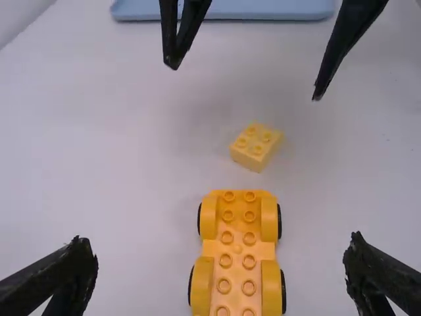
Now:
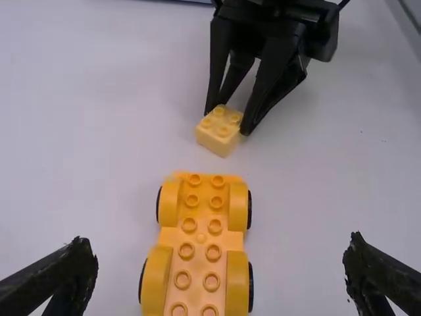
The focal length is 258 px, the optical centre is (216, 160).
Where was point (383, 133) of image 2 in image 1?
[411, 140]
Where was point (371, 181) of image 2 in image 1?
[398, 189]
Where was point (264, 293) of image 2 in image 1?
[296, 297]
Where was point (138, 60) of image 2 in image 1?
[171, 84]
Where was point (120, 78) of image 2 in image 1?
[156, 103]
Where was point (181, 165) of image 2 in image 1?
[216, 181]
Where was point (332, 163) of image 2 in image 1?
[358, 173]
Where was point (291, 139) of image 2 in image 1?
[317, 151]
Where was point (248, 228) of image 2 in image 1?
[279, 238]
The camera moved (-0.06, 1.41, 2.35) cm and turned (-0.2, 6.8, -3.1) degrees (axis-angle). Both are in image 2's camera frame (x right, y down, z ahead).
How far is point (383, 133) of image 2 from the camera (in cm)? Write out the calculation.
Match in image 1: (411, 140)
Lens distortion: small
Corrected for the turn = (411, 140) rotated by (0.2, -6.8, 3.1) degrees = (367, 150)
Disparity in y = 150 - 133 = 17 px
Pixels from centre = 150 - 160 = -10 px
Depth = (focal length × move down - pixels from centre × move ahead) / disparity = (258 × 1.41 - (-10) × 2.35) / 17 = (363.78 - (-23.5)) / 17 = 387.28 / 17 = 22.8 cm
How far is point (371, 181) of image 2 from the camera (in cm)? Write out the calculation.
Match in image 1: (398, 189)
Lens distortion: small
Corrected for the turn = (398, 189) rotated by (0.2, -6.8, 3.1) degrees = (354, 194)
Disparity in x = 354 - 371 = -17 px
Pixels from centre = 354 - 216 = 138 px
Depth = (focal length × move right - pixels from centre × move ahead) / disparity = (258 × (-0.06) - 138 × 2.35) / (-17) = (-15.48 - 324.3) / (-17) = -339.78 / (-17) = 20.0 cm
